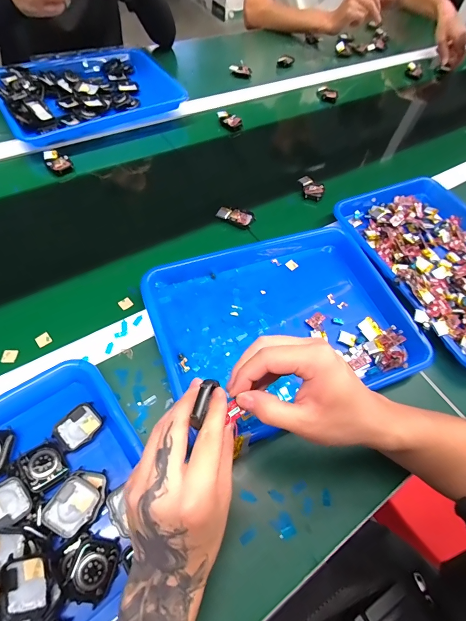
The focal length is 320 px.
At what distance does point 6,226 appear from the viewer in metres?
0.544

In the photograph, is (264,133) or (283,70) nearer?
(283,70)

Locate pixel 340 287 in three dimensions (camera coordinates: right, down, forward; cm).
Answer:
(16.1, -3.4, 48.1)

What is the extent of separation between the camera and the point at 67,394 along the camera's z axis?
1.175 ft

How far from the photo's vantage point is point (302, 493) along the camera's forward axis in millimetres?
342

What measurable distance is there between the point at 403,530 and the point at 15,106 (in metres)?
1.050

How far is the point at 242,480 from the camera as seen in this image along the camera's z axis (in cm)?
34.6

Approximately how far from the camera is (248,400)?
25.5 centimetres

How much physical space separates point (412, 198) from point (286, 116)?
2.891 ft

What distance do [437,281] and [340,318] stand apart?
0.599ft

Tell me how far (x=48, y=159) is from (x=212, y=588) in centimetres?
64.7

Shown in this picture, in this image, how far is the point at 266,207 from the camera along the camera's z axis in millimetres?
617

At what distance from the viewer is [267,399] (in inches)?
9.79

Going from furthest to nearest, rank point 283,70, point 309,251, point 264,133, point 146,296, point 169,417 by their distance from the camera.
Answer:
point 264,133, point 283,70, point 309,251, point 146,296, point 169,417

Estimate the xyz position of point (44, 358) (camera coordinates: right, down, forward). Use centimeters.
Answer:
(-22.6, 5.8, 38.7)

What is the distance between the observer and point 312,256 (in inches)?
19.94

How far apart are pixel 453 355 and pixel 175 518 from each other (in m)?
0.408

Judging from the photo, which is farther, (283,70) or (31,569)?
(283,70)

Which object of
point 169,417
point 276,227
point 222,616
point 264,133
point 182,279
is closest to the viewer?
point 169,417

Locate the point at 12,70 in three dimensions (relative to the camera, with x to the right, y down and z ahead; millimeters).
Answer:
(-420, -459, 618)

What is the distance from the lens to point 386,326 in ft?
1.510

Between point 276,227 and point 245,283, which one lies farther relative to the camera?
point 276,227

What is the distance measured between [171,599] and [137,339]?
25.9 centimetres
